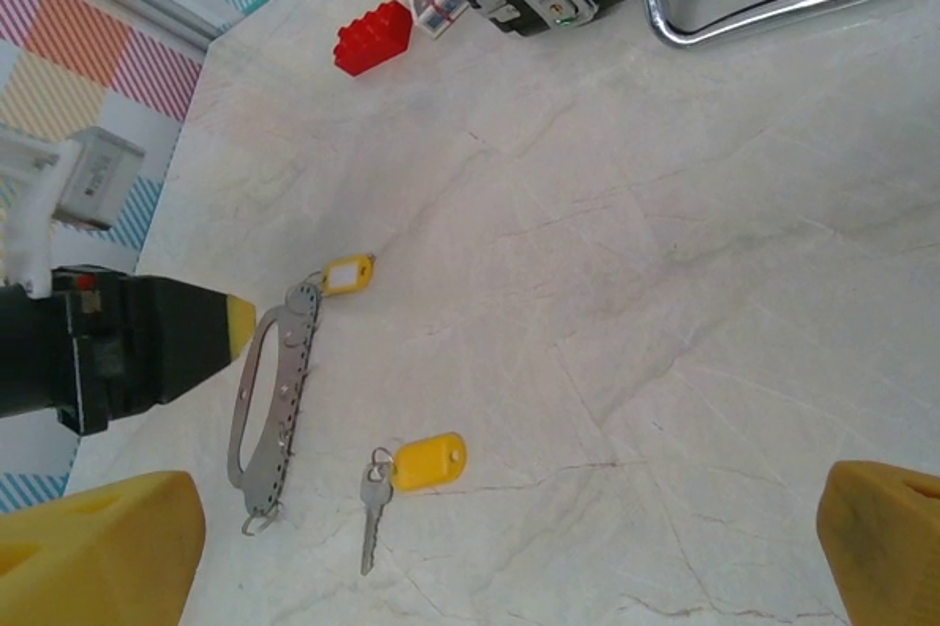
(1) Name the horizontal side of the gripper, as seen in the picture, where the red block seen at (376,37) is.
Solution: Left.
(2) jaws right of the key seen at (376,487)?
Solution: Yes.
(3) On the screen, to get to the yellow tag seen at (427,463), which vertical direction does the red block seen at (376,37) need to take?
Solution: Down.
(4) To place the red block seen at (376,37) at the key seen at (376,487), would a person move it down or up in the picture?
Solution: Down.
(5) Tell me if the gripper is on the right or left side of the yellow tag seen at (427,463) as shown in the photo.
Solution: Right.
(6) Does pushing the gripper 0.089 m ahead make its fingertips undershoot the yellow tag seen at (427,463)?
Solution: Yes.
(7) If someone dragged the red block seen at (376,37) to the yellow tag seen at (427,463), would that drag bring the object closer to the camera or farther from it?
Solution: Closer.
